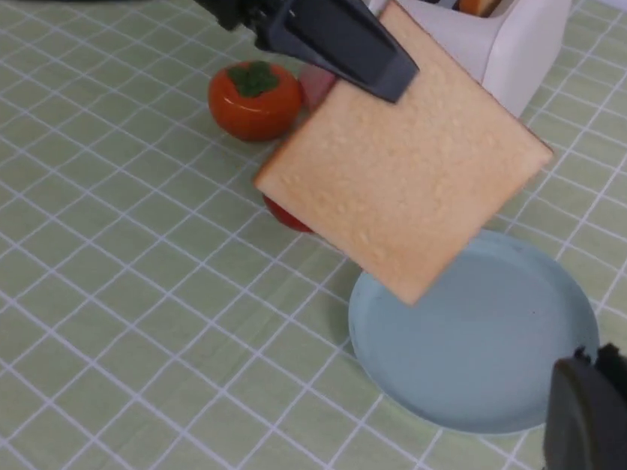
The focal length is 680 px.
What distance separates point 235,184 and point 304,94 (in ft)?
0.38

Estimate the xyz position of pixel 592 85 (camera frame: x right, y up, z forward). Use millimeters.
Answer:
(300, 161, 731)

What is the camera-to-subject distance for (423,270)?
0.40m

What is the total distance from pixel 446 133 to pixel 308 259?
0.25 metres

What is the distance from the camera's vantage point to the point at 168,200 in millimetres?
644

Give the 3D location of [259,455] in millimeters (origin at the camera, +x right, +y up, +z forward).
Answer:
(-37, -154, 473)

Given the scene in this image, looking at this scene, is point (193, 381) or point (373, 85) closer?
point (373, 85)

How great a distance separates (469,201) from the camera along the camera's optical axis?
383mm

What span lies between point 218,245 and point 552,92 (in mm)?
395

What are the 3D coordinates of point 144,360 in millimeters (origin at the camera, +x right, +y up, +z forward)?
(-131, -97, 529)

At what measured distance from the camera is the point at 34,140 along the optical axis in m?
0.71

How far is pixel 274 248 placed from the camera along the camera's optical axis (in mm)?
599

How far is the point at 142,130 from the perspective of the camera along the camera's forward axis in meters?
0.72

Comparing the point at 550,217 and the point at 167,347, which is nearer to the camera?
the point at 167,347

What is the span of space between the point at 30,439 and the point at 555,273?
41.8 cm

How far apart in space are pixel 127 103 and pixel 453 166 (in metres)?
0.48

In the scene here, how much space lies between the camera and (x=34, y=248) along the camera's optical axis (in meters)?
0.61

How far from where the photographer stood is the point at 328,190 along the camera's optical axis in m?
0.38

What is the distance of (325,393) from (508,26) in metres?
0.31

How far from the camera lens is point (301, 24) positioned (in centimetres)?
32.6

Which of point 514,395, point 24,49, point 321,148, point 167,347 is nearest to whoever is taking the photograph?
point 321,148

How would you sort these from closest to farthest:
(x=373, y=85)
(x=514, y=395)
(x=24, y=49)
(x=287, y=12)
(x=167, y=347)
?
(x=287, y=12) < (x=373, y=85) < (x=514, y=395) < (x=167, y=347) < (x=24, y=49)

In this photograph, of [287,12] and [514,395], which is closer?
[287,12]
